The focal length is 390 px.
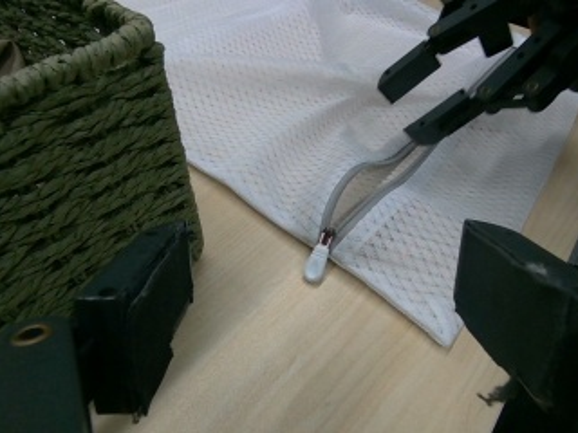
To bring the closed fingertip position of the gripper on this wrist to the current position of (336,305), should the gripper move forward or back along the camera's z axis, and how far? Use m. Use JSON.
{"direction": "forward", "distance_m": 0.085}

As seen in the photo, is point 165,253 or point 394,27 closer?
point 165,253

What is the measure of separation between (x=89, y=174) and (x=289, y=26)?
31.4 cm

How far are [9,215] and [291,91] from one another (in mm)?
244

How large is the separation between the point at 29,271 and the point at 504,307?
136 mm

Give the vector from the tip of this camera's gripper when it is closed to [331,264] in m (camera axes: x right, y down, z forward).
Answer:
(0.012, 0.019, 0.102)

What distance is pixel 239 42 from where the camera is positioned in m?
0.359

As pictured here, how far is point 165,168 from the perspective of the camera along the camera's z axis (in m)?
0.157

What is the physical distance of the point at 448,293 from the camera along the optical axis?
205mm

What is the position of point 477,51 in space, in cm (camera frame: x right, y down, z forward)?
(18.8, -16.5, 38.6)

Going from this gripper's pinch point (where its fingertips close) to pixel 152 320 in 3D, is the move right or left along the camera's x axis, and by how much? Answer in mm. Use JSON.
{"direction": "left", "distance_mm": 37}

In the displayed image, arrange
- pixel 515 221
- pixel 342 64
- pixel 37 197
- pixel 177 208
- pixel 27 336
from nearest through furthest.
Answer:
pixel 27 336
pixel 37 197
pixel 177 208
pixel 515 221
pixel 342 64

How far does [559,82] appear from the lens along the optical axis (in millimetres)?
202

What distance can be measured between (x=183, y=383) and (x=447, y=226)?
17.1cm

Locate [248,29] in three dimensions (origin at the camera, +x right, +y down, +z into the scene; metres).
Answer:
(-0.038, -0.177, 0.370)

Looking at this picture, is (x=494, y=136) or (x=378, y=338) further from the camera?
(x=494, y=136)

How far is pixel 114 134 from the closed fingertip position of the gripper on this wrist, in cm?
7.8

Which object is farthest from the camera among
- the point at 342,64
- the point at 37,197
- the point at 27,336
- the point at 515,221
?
the point at 342,64

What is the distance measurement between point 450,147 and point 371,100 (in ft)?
0.252

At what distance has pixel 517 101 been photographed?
219mm

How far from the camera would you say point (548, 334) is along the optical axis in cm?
6.6

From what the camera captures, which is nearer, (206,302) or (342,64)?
(206,302)

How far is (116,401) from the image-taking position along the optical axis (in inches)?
2.69

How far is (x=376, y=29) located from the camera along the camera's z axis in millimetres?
417

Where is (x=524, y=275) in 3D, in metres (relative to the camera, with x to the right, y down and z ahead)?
(0.044, 0.011, 0.072)

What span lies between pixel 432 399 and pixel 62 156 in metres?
0.172

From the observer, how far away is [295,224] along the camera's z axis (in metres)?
0.227
